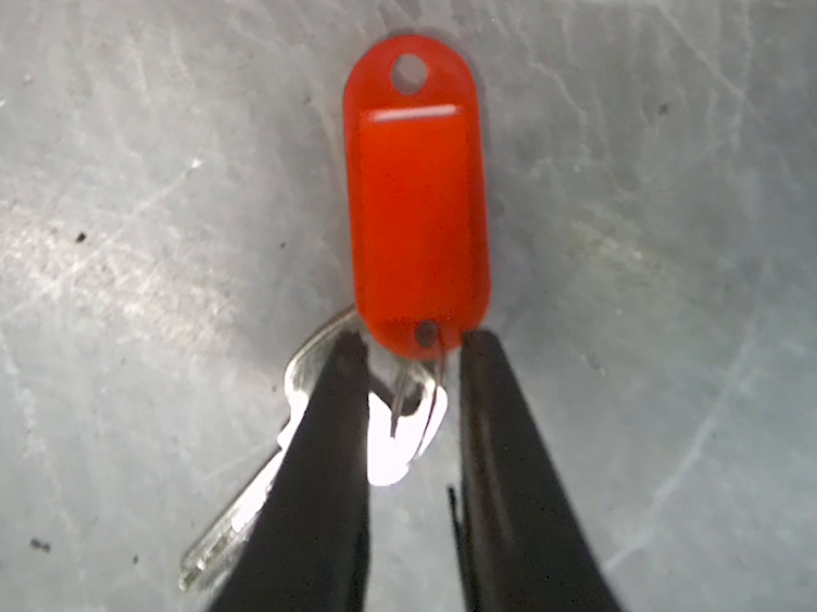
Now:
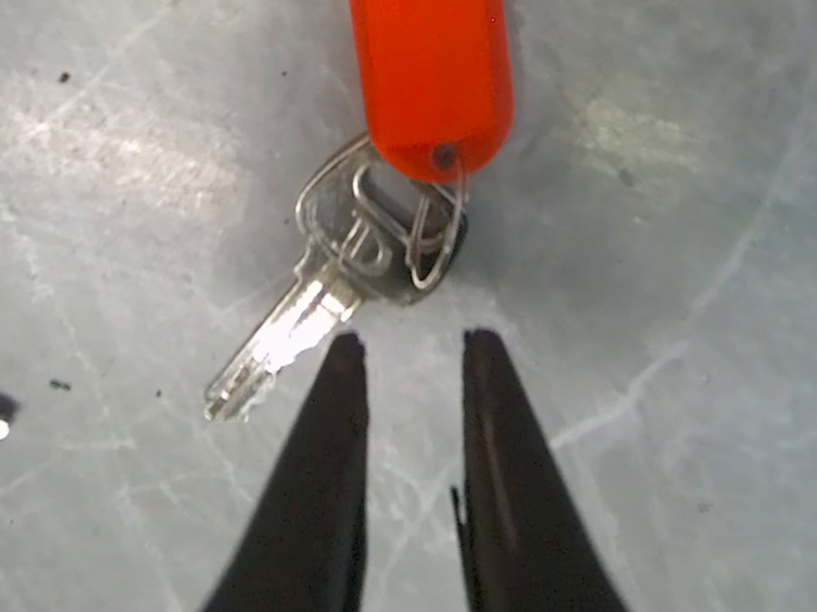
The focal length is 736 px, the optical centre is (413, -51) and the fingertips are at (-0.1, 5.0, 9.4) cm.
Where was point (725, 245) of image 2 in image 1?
[686, 434]
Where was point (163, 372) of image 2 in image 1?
[142, 537]
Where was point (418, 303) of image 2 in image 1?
[395, 478]
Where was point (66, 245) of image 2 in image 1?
[63, 401]
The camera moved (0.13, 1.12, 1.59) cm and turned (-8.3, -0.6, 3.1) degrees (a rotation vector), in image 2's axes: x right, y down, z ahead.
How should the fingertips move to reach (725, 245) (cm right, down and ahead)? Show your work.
Same point in image 1: (686, 434)
Lens distortion: small, but non-square pixels can throw off triangulation
Depth ≈ 11.7 cm
Right of the camera ≈ 5.0 cm
Down from the camera ≈ 4.4 cm
Offset = (right, down, depth) − fingertips = (5.0, 4.4, 11.7) − (-0.1, 5.0, 9.4) = (5.1, -0.6, 2.3) cm
Would closing now pinch that exact spot? no
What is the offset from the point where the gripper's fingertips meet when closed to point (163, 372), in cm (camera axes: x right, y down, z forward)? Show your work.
Same point in image 1: (142, 537)
Lens distortion: small
Corrected for the turn = (142, 537) rotated by (8.3, 0.6, -3.1) degrees = (202, 390)
Shift in x = 202 − 163 = 39 px
Pixels from centre = 202 − 413 = -211 px
Depth = (focal length × move right − pixels from centre × move ahead) ÷ shift = (736 × 0.13 − (-211) × 1.59) ÷ 39 = (95.68 − (-335.49)) ÷ 39 = 431.17 ÷ 39 = 11.1 cm
Right of the camera ≈ -3.8 cm
Down from the camera ≈ 6.0 cm
Offset = (right, down, depth) − fingertips = (-3.8, 6.0, 11.1) − (-0.1, 5.0, 9.4) = (-3.7, 1.0, 1.7) cm
Would closing now pinch that exact spot? maybe
